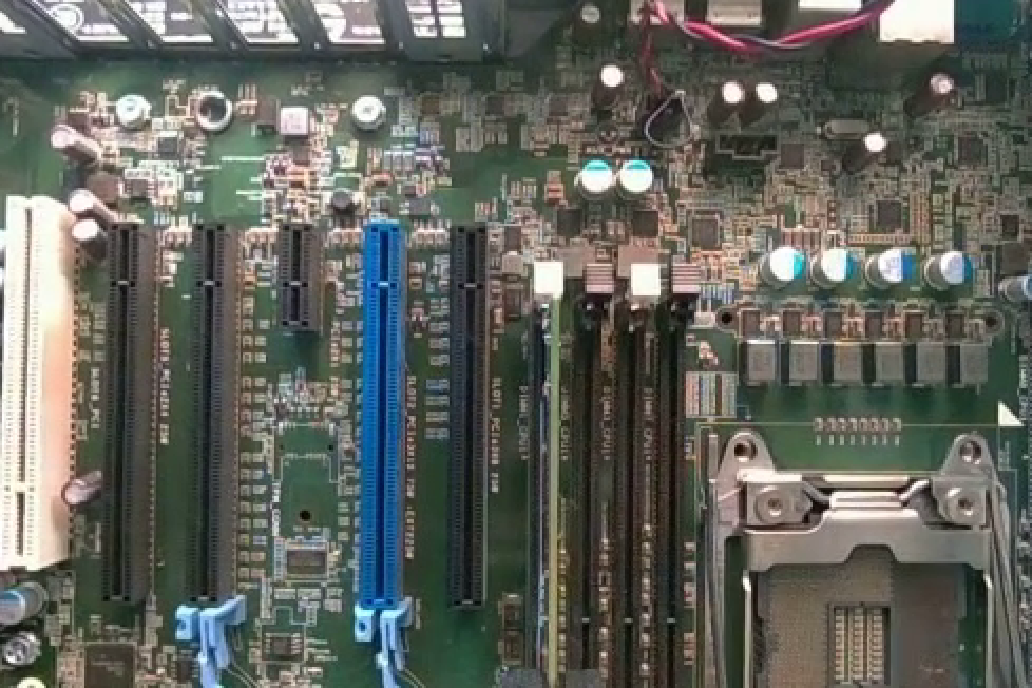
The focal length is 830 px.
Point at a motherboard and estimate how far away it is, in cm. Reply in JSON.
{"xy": [853, 216], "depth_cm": 20.9}
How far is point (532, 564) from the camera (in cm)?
20.4
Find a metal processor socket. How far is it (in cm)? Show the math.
Position in the image: (864, 640)
Edges: (709, 632), (1003, 636)
Apparent size = sqrt((1003 - 709)**2 + (636 - 632)**2) = 294 px
Actual size ~ 7.3 cm
Distance from the camera = focal length * actual size / apparent size = 830 * 7.3 / 294 = 20.6 cm
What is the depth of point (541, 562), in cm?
20.1
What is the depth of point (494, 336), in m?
0.21
